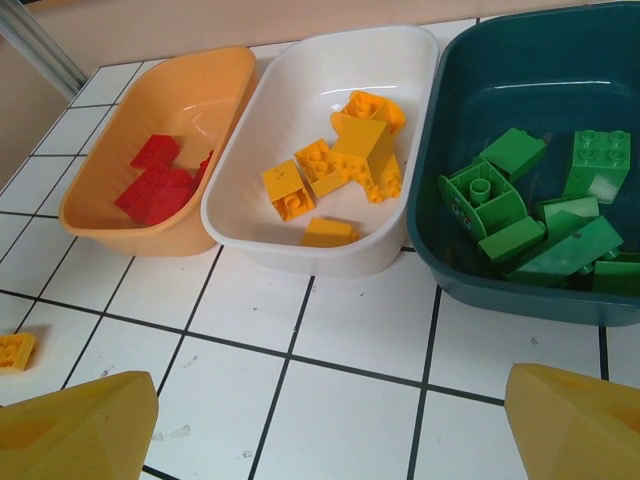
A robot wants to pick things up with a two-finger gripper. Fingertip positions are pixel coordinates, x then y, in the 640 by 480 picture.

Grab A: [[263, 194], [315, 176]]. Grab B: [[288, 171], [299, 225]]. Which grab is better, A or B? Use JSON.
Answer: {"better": "B", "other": "blocked"}

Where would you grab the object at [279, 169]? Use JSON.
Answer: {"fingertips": [[272, 213], [318, 192]]}

